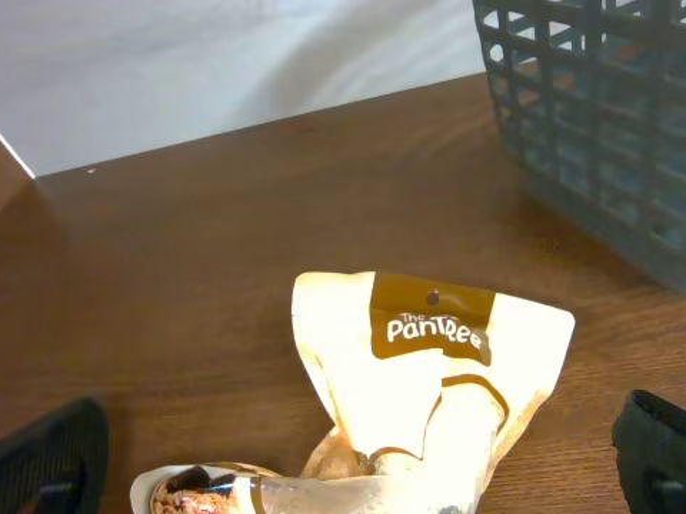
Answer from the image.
Prompt: Give me the range from the camera to pixel (119, 137).
A. 65.9 cm
B. 143.5 cm
Response: A.

Prompt: Looking at this photo, what's the depth of pixel (243, 433)?
A. 40.7 cm
B. 27.9 cm
Response: B.

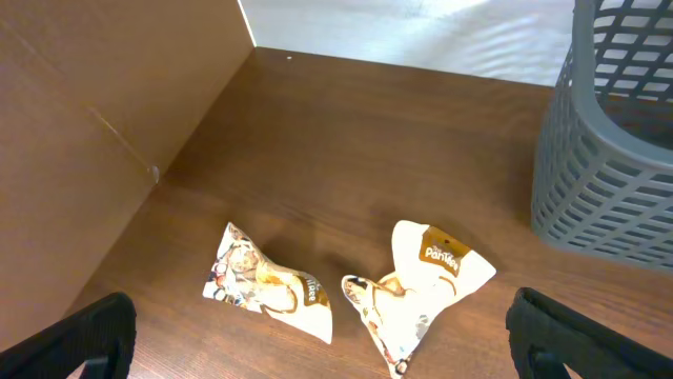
Prompt: Give me the range from the camera to pixel (233, 117).
A. 74.3 cm
B. 50.1 cm
Response: A.

Prompt: Looking at this photo, what's the depth of pixel (250, 228)?
A. 24.4 cm
B. 38.1 cm
C. 59.3 cm
Response: C.

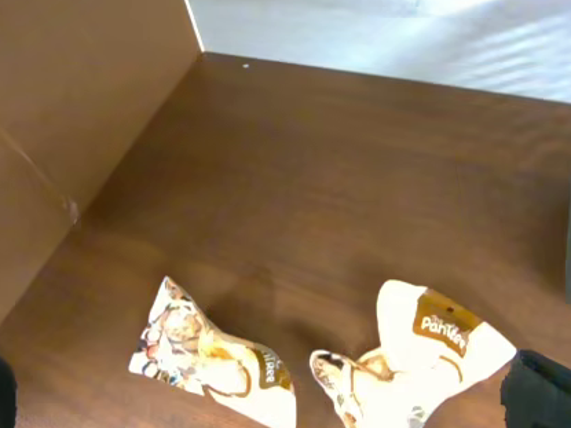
Prompt: Give me the range from the camera to pixel (190, 3).
A. 157.7 cm
B. 81.1 cm
Response: B.

Prompt: Looking at this photo, what's the depth of pixel (507, 183)?
A. 17.4 cm
B. 32.6 cm
C. 114.3 cm
D. 61.0 cm
Response: D.

